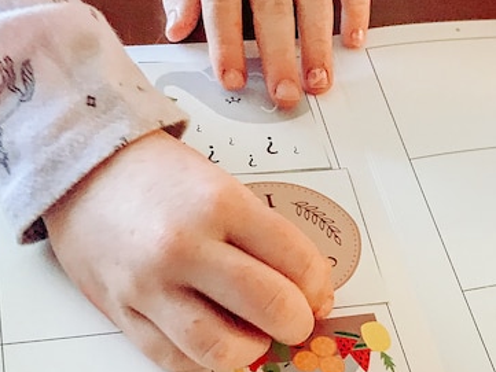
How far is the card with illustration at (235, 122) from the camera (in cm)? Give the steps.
Edge pixels: (160, 57), (316, 170)
Real size: about 9.4 cm
Size in the image = sqrt((316 - 160)^2 + (170 - 57)^2) = 193 px
Focal length: about 1030 px
Distance = focal length * real size / size in the image = 1030 * 9.4 / 193 = 50.2 cm
